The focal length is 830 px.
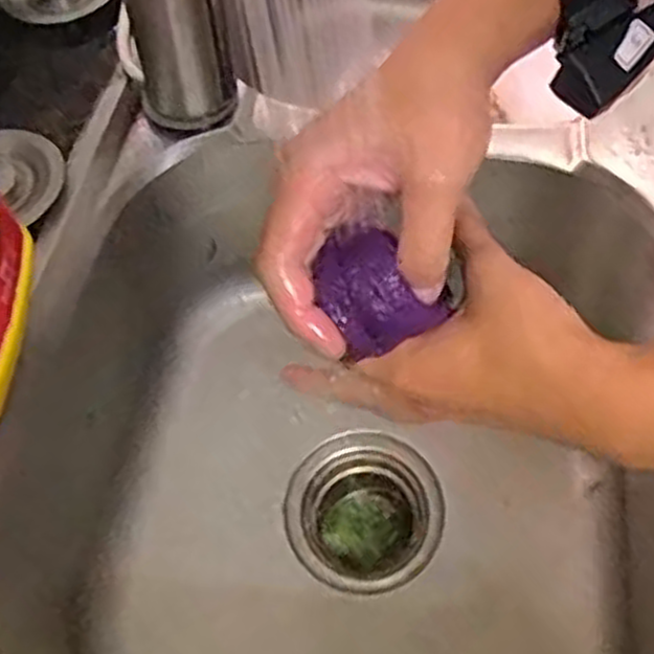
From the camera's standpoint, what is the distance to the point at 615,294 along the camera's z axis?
0.494 metres

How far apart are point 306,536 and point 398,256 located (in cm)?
30.5

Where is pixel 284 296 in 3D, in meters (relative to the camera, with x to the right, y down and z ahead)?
(-0.018, -0.014, 0.364)

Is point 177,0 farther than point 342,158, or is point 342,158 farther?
point 177,0

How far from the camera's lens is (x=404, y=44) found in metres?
0.367

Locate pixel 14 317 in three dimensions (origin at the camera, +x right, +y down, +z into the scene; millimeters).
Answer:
(-145, -6, 396)

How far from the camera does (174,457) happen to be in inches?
24.31

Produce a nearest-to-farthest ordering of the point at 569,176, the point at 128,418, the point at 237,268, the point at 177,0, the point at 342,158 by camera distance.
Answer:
the point at 342,158, the point at 177,0, the point at 569,176, the point at 128,418, the point at 237,268

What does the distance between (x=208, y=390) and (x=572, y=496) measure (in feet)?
0.889

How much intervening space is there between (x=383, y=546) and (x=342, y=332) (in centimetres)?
31.4

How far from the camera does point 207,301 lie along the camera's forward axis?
0.662 m

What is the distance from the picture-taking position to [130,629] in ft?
1.824

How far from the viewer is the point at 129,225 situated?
549 mm

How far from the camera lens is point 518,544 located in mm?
574

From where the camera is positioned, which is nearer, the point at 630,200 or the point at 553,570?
the point at 630,200

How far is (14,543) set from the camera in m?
0.545

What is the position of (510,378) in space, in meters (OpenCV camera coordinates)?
(0.083, 0.022, 0.379)

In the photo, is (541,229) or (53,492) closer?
(541,229)

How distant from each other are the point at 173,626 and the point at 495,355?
301mm

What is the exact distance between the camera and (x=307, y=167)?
35.3 cm

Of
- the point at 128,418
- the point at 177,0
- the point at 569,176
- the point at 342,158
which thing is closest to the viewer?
the point at 342,158

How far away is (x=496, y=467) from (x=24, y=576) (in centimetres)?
31.4

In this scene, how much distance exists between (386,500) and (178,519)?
0.160 metres
